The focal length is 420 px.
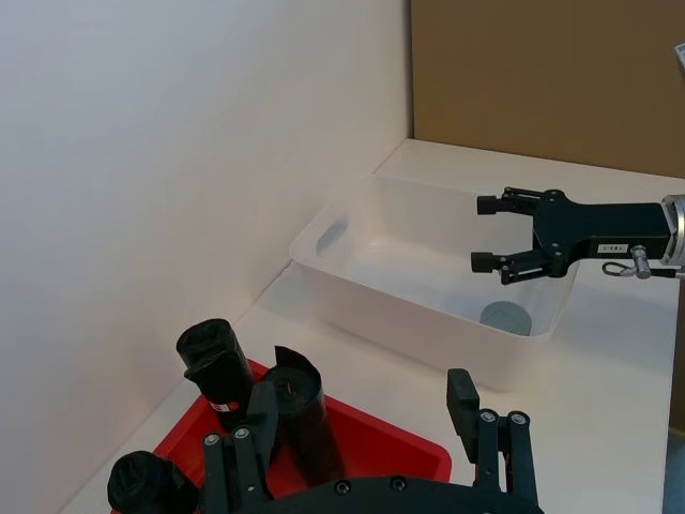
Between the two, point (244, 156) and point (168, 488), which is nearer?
point (168, 488)

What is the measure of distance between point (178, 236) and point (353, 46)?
0.41m

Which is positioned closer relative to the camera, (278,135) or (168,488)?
(168,488)

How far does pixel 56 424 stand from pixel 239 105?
1.233 ft

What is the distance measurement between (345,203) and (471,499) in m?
0.48

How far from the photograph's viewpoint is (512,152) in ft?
2.67

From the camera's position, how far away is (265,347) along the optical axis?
1.789 feet

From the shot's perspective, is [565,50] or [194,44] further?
[565,50]

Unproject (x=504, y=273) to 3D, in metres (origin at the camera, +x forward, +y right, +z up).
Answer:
(0.352, 0.134, -0.019)

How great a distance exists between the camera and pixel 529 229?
0.52 m

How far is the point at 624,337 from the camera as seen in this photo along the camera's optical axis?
49.1cm

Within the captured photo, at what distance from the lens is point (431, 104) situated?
2.756 ft

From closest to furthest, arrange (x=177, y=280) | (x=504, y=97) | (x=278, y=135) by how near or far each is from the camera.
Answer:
(x=177, y=280) < (x=278, y=135) < (x=504, y=97)

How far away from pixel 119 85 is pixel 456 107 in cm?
62.9

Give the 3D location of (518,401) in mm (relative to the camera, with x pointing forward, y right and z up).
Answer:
(449, 186, -161)

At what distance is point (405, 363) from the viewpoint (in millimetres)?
493

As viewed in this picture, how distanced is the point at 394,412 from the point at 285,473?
12.7 cm

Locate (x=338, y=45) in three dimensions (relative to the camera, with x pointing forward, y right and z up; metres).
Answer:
(0.625, -0.009, 0.305)

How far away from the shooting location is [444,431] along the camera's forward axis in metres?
0.43

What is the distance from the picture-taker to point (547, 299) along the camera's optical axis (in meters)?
0.52

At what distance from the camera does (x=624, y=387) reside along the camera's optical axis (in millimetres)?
447

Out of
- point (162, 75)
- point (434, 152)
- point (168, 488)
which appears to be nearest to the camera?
point (168, 488)

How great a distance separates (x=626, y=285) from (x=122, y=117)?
0.62m
